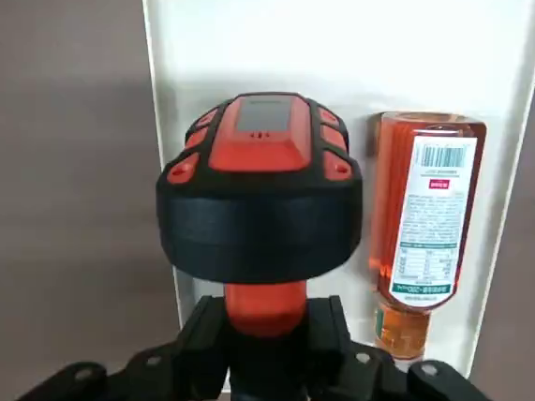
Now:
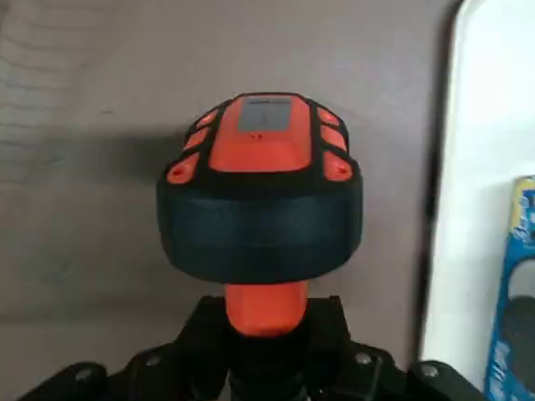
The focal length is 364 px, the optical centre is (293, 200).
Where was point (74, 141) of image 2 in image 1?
out of view
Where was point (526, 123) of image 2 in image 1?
[226, 57]
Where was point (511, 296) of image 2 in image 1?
hidden
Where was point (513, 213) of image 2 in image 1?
hidden
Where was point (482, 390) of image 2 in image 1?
hidden
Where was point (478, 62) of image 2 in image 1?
[178, 6]
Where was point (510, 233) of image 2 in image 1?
hidden
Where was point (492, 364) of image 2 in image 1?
hidden
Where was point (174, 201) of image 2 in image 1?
on the gripper
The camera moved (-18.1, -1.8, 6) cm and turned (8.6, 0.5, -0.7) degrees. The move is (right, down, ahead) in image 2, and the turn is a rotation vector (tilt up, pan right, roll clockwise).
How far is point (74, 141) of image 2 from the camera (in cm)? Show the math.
Match in image 1: out of view, so can't triangulate
Estimated depth ~ 21.4 cm
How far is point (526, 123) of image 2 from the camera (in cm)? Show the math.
Match in image 1: (226, 57)
Lens distortion: small
Corrected for the turn = (226, 57) rotated by (-8.6, -0.5, 0.7) degrees = (227, 116)
Shift in x = 227 - 526 = -299 px
Pixels from centre = 227 - 293 = -66 px
Depth = (focal length * move right - pixels from centre * move ahead) / shift = (364 * (-18.1) - (-66) * 6) / (-299) = (-6588.4 - (-396)) / (-299) = -6192.4 / (-299) = 20.7 cm
